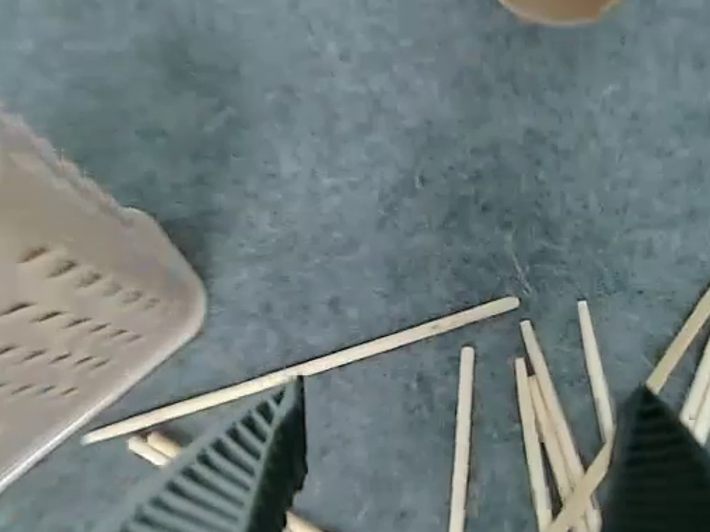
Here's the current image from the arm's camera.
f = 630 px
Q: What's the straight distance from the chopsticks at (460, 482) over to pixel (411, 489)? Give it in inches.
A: 0.8
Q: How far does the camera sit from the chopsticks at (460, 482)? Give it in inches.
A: 10.3
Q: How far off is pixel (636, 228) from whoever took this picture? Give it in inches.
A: 11.1
